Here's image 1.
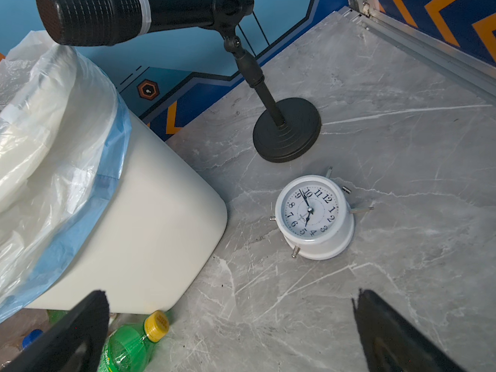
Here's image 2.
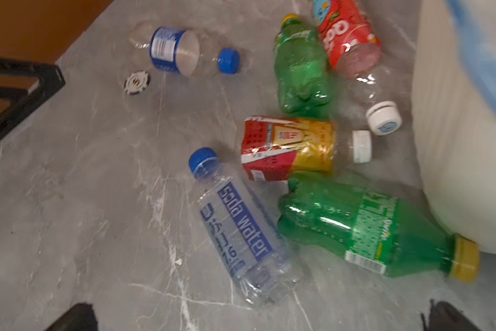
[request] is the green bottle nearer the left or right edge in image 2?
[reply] right
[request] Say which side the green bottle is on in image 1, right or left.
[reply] left
